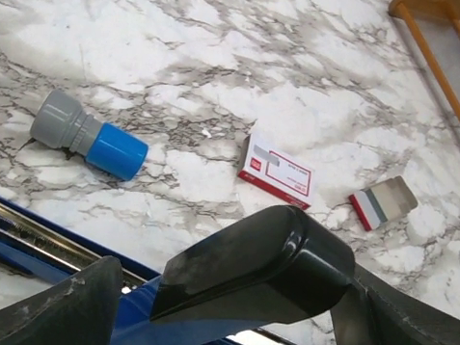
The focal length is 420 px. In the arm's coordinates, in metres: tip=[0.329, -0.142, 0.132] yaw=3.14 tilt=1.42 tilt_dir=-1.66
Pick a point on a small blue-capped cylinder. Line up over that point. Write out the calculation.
Small blue-capped cylinder: pixel (67, 128)
Going straight down, the gripper lands at: (225, 265)
Offset right in the image ~ -0.059 m
Offset up in the image ~ 0.104 m
Image right, in the arm's axes = (cos(yaw), sin(yaw)) = (cos(3.14), sin(3.14)) = (-1.000, 0.002)
Image up, in the arm's axes = (-sin(yaw), cos(yaw)) = (-0.002, -1.000)
Move = offset right * image right + offset up * image up = -0.059 * (-1.000, 0.002) + 0.104 * (-0.002, -1.000) = (0.059, -0.104) m
Goal = tip + move = (0.329, -0.142) + (0.059, -0.104) = (0.388, -0.246) m
Distance to move = sqrt(0.059**2 + (-0.104)**2) = 0.120 m
Lined up before moving (within 0.02 m)? 0.120 >= 0.02, so no
